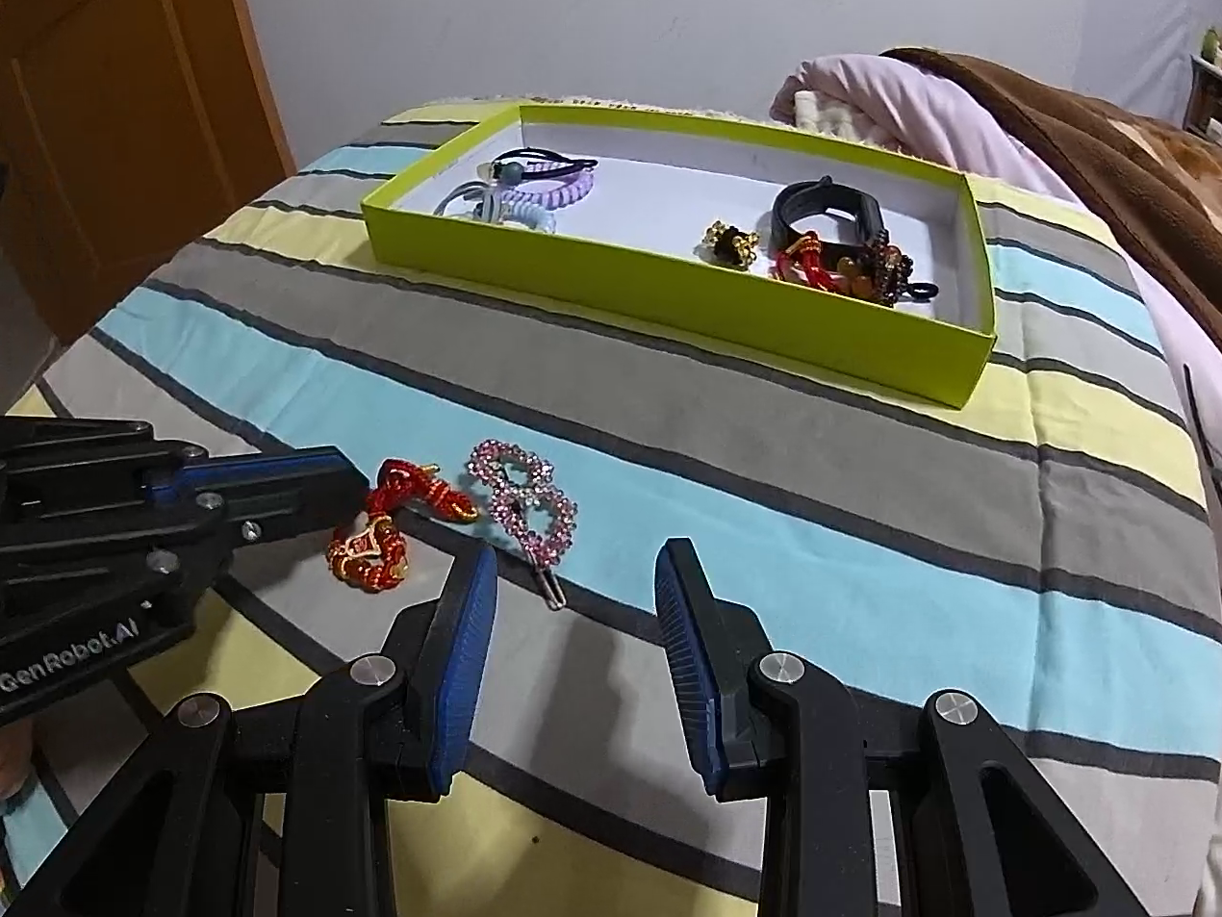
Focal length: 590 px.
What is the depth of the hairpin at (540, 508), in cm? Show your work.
Physical span ≈ 2.1 cm
Edges: (507, 534), (563, 491)
Apparent span = √((563 - 507)² + (534 - 491)²) = 71 px
Depth = focal length · physical span / apparent span = 590 · 2.1 / 71 = 17.5 cm
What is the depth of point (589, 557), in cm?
16.3
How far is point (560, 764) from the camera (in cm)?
12.4
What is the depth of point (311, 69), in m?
1.104
